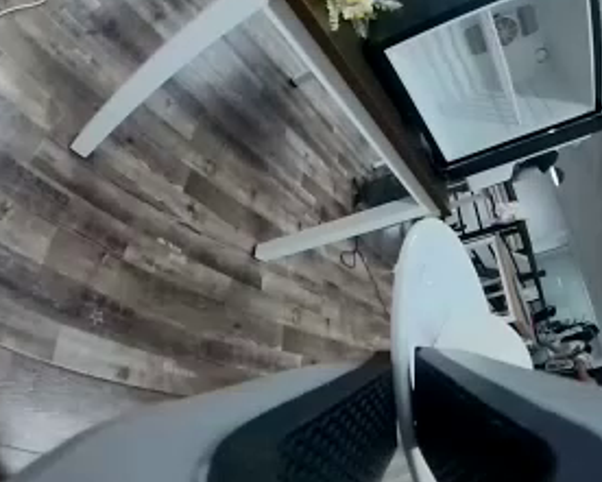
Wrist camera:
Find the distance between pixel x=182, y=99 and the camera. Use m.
~1.21 meters

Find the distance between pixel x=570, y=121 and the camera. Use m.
~0.60 meters

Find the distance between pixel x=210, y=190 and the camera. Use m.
~1.25 meters

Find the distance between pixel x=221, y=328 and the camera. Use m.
~1.15 meters

